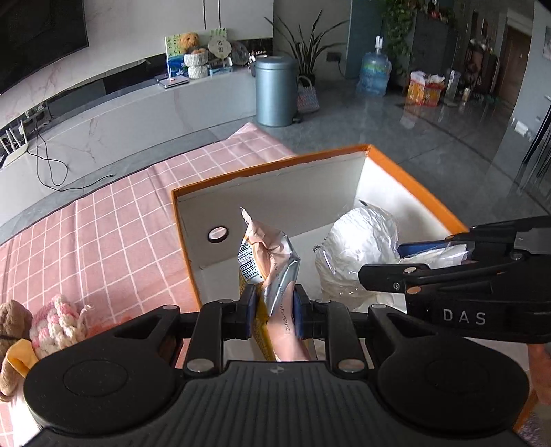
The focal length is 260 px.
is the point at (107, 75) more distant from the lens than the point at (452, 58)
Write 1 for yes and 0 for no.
0
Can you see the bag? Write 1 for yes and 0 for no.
1
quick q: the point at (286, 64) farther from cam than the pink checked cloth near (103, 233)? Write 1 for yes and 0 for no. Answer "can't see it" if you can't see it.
1
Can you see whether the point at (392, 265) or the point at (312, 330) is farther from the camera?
point at (392, 265)
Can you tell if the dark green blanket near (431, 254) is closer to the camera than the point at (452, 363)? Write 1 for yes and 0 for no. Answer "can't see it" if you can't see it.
can't see it
